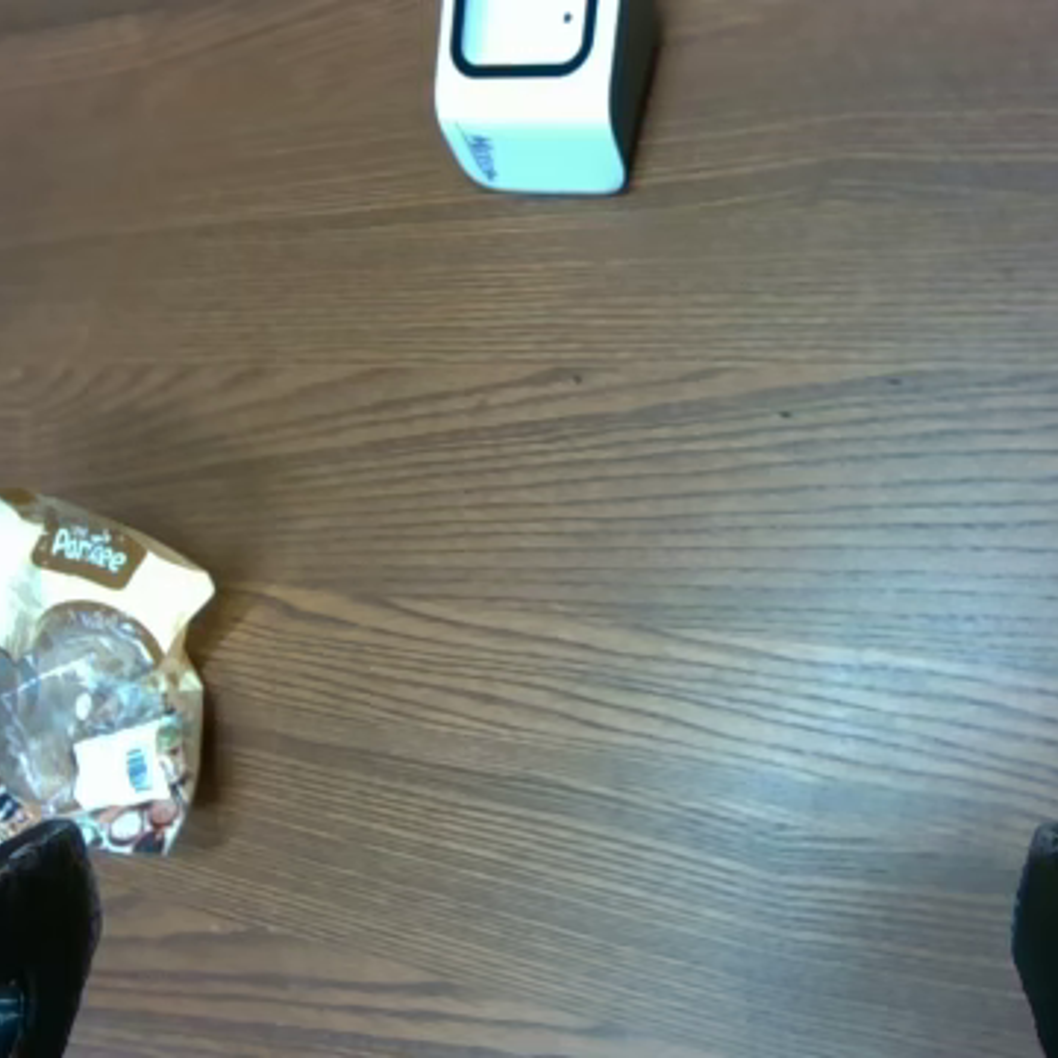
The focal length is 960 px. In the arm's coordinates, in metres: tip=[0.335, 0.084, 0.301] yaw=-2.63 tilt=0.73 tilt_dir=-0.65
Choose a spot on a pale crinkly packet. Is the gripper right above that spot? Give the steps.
Pale crinkly packet: at (98, 592)
Going straight down, the gripper lands at: (812, 784)
Error right in the picture ≈ -0.322 m
Error up in the picture ≈ 0.084 m
Picture right, in the arm's axes = (cos(yaw), sin(yaw)) = (cos(-2.63), sin(-2.63)) = (-0.872, -0.490)
Picture up, in the arm's axes = (-sin(yaw), cos(yaw)) = (0.490, -0.872)
Move = error right × picture right + error up × picture up = -0.322 × (-0.872, -0.490) + 0.084 × (0.490, -0.872) = (0.322, 0.085) m
Target = tip + move = (0.335, 0.084) + (0.322, 0.085) = (0.657, 0.169) m
Distance to move = √(0.322² + 0.085²) = 0.333 m
Lined up (within 0.02 m)? 0.333 ≥ 0.02, so no
